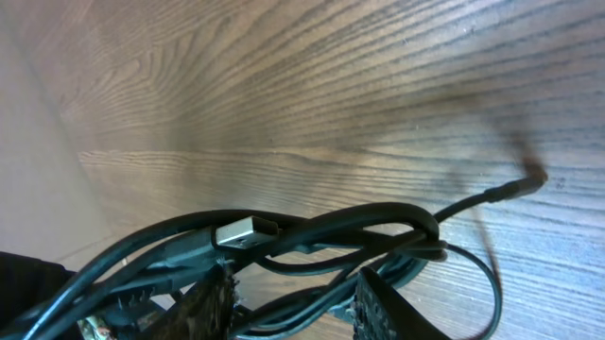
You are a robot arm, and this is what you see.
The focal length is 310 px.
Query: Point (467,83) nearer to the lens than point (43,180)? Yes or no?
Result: yes
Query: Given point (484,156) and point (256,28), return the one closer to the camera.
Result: point (484,156)
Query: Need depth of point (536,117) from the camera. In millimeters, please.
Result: approx. 157 mm
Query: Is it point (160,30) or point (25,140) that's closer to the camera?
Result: point (160,30)
